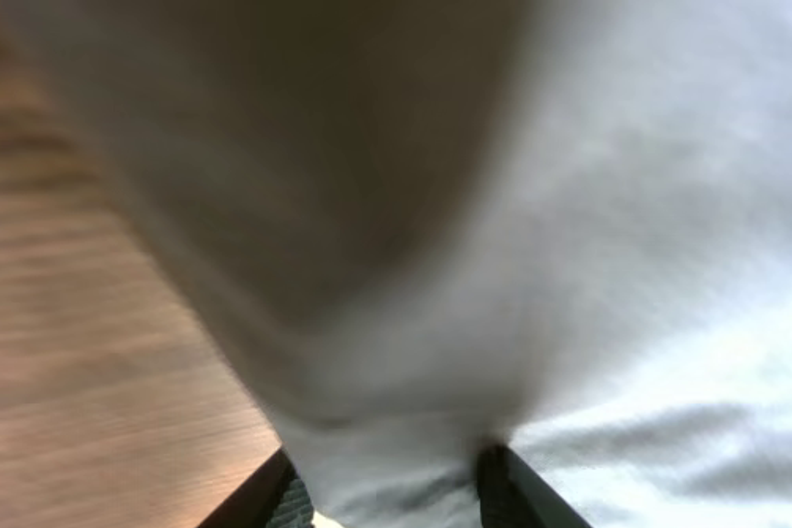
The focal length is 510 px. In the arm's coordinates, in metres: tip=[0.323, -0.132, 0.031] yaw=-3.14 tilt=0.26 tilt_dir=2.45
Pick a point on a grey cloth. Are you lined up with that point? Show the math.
Grey cloth: pixel (518, 218)
Going straight down, the gripper lands at: (368, 332)
Error right in the image ≈ 0.036 m
Error up in the image ≈ 0.028 m
Image right, in the arm's axes = (cos(yaw), sin(yaw)) = (cos(-3.14), sin(-3.14)) = (-1.000, -0.002)
Image up, in the arm's axes = (-sin(yaw), cos(yaw)) = (0.002, -1.000)
Move = error right × image right + error up × image up = 0.036 × (-1.000, -0.002) + 0.028 × (0.002, -1.000) = (-0.036, -0.028) m
Target = tip + move = (0.323, -0.132) + (-0.036, -0.028) = (0.287, -0.160) m
Distance to move = √((-0.036)² + (-0.028)²) = 0.046 m
Lined up (within 0.02 m)? 0.046 ≥ 0.02, so no
